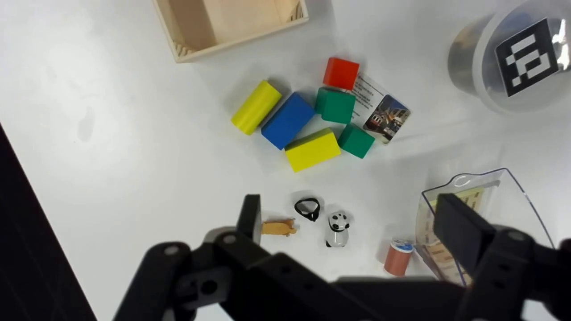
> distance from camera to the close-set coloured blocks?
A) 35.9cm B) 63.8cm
A)
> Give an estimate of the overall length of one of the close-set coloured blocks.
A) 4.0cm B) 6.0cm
B)
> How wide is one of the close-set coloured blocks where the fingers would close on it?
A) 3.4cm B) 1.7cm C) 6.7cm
A)
